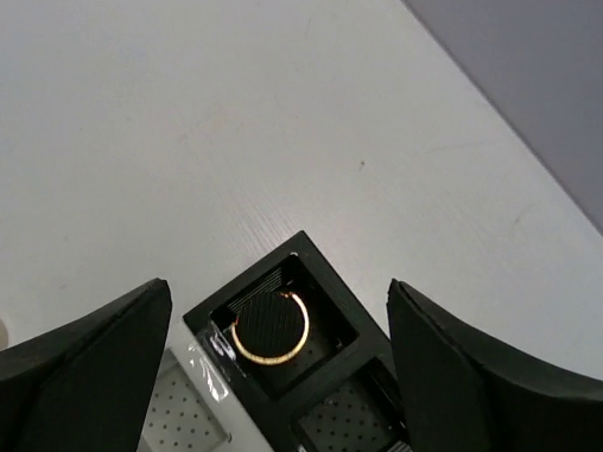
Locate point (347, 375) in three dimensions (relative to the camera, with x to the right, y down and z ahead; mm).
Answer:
(31, 102, 314)

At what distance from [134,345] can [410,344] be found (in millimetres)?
71

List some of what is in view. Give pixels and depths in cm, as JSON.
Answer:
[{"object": "gold-rimmed cap", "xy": [272, 328], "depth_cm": 25.9}]

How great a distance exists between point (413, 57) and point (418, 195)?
0.17m

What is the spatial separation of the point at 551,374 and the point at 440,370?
0.078ft

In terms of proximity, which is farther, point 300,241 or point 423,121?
point 423,121

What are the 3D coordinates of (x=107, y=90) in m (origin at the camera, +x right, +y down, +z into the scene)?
(-0.219, -0.152, 0.524)

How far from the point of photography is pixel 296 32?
557mm

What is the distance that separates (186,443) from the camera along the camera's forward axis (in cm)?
30.2

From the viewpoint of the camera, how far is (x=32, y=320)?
1.454ft

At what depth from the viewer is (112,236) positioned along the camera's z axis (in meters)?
0.47

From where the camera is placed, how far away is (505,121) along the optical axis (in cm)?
53.1

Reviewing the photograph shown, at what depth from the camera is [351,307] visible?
32.8 cm

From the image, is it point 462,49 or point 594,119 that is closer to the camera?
point 594,119

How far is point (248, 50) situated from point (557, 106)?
337 mm

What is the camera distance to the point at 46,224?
473 millimetres

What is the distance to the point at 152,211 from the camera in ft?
1.58

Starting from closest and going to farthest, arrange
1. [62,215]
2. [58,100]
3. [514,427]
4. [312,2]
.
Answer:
[514,427], [62,215], [58,100], [312,2]
